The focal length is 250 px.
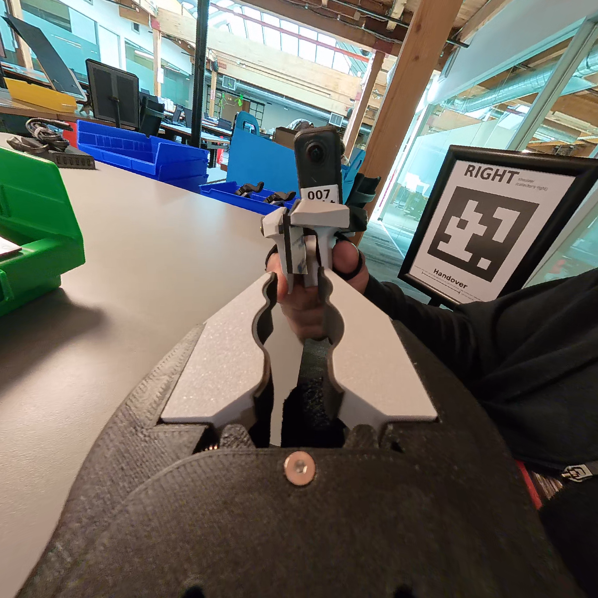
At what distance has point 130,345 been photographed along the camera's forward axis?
0.195 m

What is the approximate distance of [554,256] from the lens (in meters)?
1.670

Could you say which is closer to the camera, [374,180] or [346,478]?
[346,478]

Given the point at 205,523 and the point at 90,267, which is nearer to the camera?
the point at 205,523

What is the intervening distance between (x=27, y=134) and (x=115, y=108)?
57.2cm

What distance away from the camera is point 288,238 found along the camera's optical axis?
14.9cm

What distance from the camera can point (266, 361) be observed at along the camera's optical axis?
0.258 ft

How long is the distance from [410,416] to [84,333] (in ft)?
0.760

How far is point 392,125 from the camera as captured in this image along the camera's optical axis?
1.398 metres

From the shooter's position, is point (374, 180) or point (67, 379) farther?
point (374, 180)

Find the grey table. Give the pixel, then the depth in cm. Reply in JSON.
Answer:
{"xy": [145, 258], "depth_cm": 30.3}

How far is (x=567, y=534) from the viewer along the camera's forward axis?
16.3 cm

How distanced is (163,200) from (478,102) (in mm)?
4546

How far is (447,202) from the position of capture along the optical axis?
54.7 cm

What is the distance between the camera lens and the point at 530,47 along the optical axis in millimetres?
2454

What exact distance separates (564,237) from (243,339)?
2.329 metres

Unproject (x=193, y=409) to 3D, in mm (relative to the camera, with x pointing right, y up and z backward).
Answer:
(-28, -29, -65)

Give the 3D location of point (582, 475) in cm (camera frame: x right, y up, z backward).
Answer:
(19.8, -12.3, -17.6)
